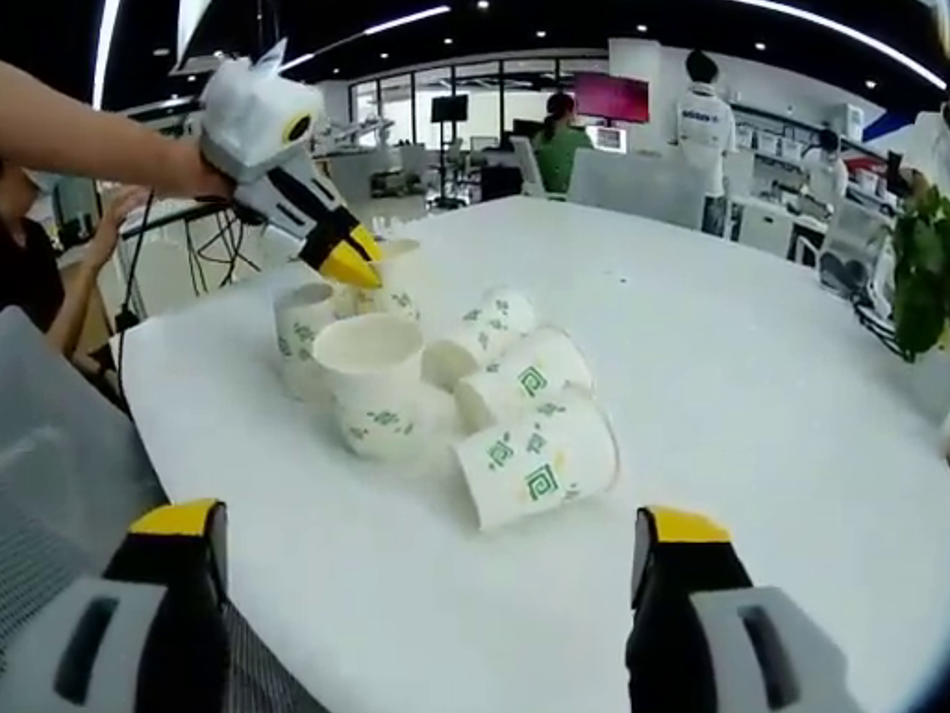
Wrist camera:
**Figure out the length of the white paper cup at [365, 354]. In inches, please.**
3.8

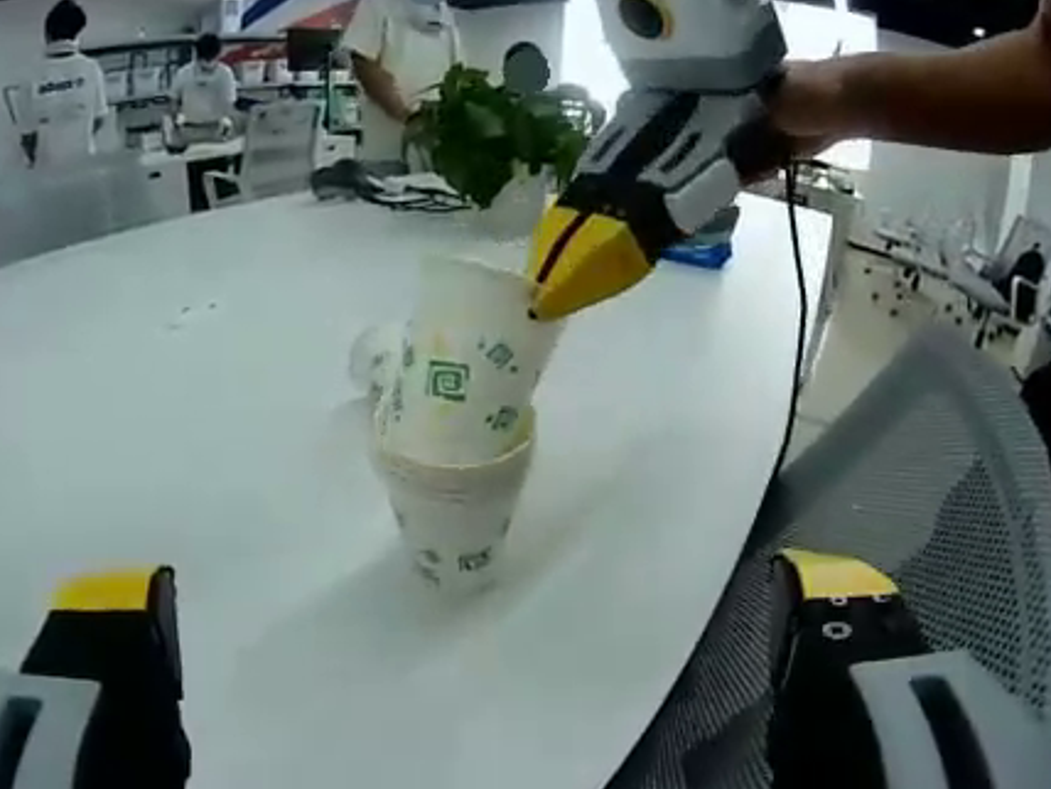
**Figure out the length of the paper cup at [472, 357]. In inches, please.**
3.2

